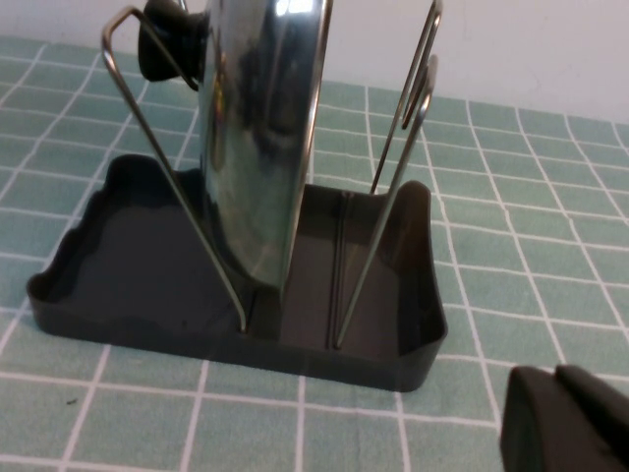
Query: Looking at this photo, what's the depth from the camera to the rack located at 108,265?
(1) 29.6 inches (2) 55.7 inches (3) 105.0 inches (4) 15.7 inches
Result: 4
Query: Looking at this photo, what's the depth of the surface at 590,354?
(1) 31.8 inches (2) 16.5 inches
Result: 2
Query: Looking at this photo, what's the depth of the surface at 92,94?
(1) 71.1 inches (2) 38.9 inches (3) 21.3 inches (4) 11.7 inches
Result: 3
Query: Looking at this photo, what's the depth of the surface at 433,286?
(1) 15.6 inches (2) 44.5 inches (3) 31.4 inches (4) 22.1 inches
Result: 1
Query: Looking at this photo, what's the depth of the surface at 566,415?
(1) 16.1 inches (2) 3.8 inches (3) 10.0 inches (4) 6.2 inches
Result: 2
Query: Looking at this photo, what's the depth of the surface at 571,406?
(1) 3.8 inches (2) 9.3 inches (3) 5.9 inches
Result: 1
